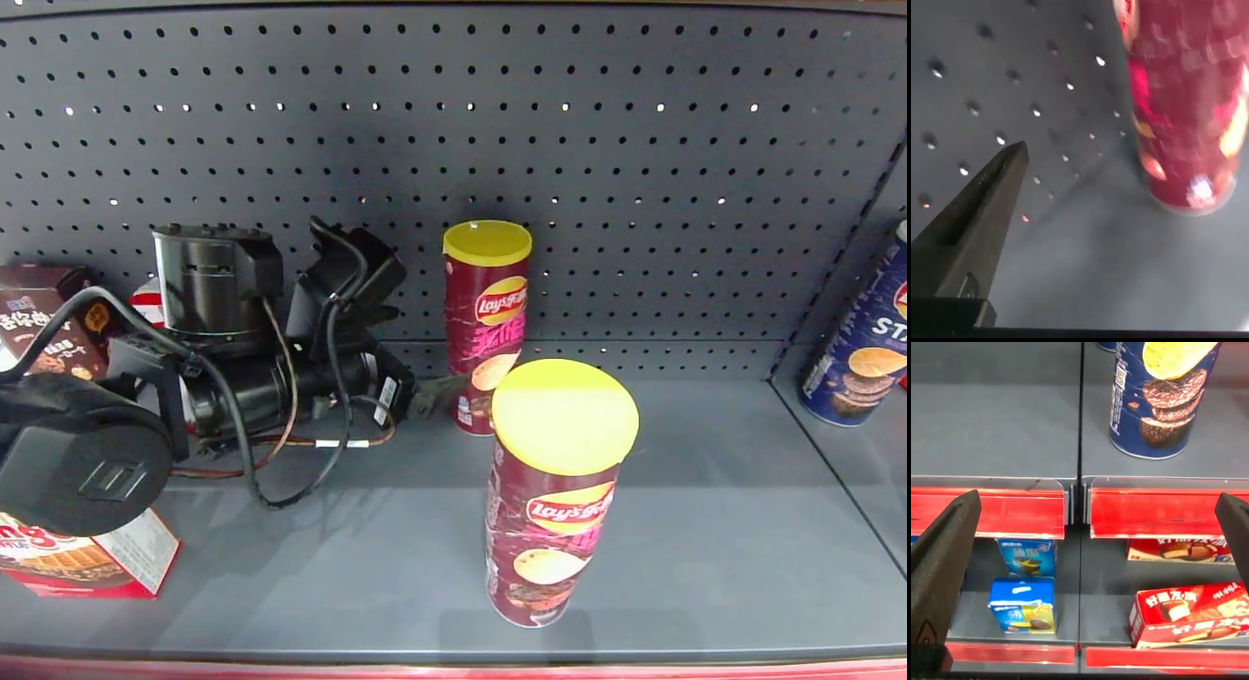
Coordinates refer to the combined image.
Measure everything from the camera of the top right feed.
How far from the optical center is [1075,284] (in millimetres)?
209

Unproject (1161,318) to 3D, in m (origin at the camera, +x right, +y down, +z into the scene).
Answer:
(0.050, 0.091, 0.182)

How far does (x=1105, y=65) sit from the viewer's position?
0.19 m

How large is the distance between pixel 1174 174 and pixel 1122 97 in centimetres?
7.3

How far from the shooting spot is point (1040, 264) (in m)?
0.22

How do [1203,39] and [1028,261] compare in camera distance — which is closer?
[1203,39]

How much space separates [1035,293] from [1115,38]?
0.566 ft

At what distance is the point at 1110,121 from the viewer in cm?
23.0

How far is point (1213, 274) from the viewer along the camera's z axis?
186mm

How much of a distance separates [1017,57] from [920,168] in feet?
0.23

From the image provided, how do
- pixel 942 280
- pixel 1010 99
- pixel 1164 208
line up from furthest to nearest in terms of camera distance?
pixel 1164 208, pixel 1010 99, pixel 942 280

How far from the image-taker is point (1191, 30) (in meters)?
0.11

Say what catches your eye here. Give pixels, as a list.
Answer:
- back can (1194, 103)

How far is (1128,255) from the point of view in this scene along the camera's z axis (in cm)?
20.8

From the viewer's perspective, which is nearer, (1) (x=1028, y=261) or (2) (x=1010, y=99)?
(2) (x=1010, y=99)

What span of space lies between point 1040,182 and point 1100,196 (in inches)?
1.90

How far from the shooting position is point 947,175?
0.554ft

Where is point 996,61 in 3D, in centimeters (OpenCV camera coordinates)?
(-3.8, -5.0, 14.9)
